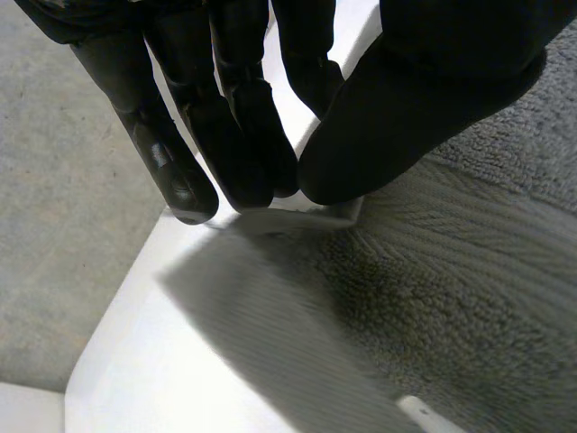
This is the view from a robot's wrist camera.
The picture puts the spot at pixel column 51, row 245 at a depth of fifty-five centimetres.
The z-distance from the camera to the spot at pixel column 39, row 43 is fifty-one centimetres.
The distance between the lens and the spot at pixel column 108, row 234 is sixty centimetres.
